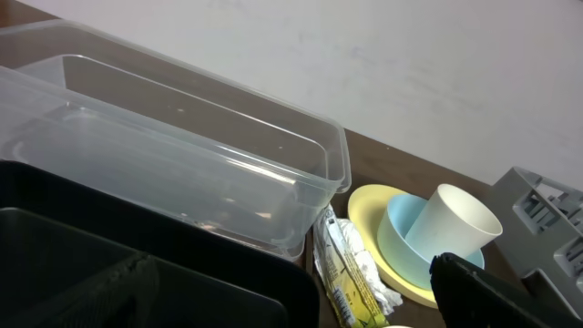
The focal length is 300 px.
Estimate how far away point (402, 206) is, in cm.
37.8
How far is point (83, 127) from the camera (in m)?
0.233
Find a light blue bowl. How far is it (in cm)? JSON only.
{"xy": [405, 261], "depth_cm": 30.9}
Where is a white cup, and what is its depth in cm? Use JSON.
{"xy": [456, 226], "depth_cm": 29.9}
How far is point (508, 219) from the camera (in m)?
0.463
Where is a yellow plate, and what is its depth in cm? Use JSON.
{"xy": [371, 197], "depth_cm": 42.4}
